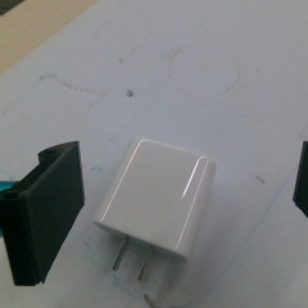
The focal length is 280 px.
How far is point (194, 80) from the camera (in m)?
0.189
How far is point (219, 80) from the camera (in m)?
0.187
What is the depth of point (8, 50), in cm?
21.5
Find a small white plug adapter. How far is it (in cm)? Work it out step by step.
Location: (156, 195)
Edge pixels: (104, 195), (196, 224)
Span in pixels = sqrt((196 - 104)^2 + (224 - 195)^2) = 96 px
Physical span: about 4.5 cm
Distance = focal length * physical span / span in pixels = 280 * 4.5 / 96 = 13.1 cm
